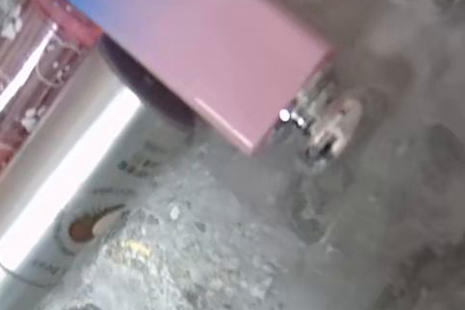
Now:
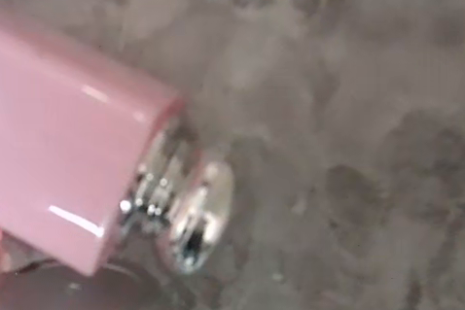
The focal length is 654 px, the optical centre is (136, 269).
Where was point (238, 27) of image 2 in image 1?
[389, 9]
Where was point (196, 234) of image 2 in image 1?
[327, 146]
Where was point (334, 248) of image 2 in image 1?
[419, 185]
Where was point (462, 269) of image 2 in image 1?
out of view
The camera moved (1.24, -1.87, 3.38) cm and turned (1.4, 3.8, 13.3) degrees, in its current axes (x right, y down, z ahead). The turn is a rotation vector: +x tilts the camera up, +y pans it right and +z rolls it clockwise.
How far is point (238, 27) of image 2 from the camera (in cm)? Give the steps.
In image 1: (389, 9)
Lens distortion: small, but non-square pixels can throw off triangulation
Depth ≈ 7.9 cm
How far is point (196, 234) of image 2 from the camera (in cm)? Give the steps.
In image 1: (327, 146)
Lens distortion: small, but non-square pixels can throw off triangulation
Depth ≈ 8.0 cm
